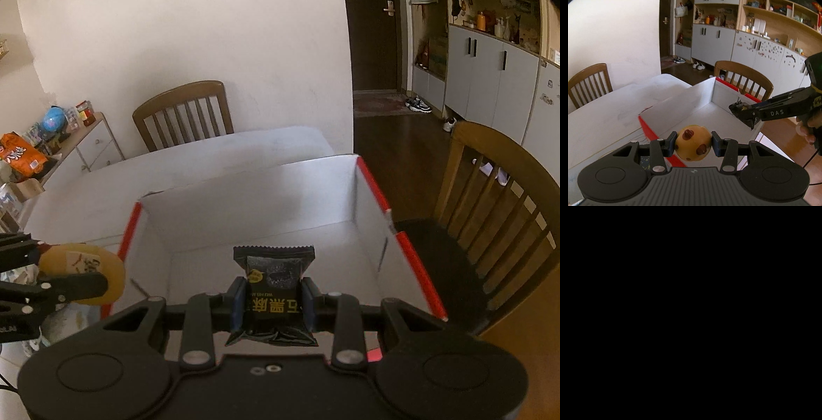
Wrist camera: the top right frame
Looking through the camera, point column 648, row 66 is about 4 feet away.
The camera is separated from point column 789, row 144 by 4 feet.
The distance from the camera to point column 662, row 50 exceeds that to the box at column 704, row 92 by 8 feet.
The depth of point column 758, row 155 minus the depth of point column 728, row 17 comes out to -5 feet.
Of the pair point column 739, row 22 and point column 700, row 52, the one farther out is point column 700, row 52.
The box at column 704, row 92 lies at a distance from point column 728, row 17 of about 7 feet.
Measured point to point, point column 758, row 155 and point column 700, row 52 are 8 feet apart.
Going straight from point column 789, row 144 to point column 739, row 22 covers 6 feet.
